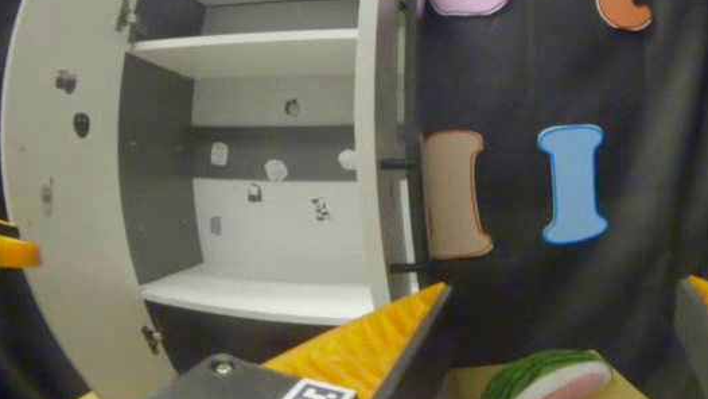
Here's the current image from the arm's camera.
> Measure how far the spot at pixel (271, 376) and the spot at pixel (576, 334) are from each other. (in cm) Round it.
108 centimeters.
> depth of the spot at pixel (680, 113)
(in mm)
798 millimeters.
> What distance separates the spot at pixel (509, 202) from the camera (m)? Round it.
0.93 meters.
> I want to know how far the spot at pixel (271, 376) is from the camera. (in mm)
103 millimeters.
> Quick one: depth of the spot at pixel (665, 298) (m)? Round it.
0.90 meters.
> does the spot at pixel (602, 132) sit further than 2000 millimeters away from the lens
No.
